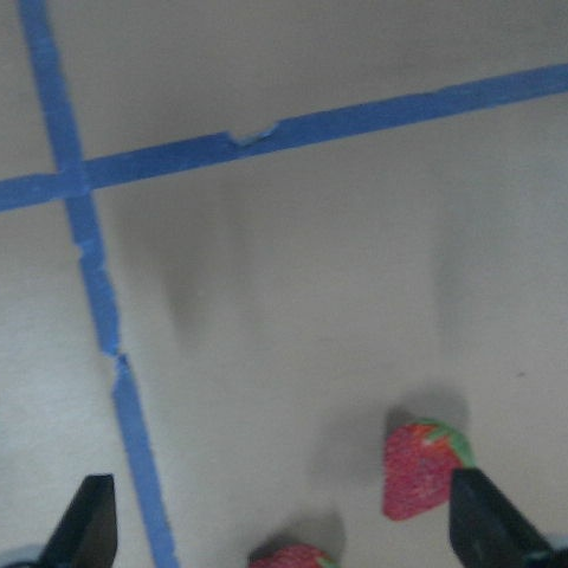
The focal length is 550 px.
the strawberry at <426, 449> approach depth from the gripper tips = 34 mm
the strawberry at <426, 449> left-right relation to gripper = right
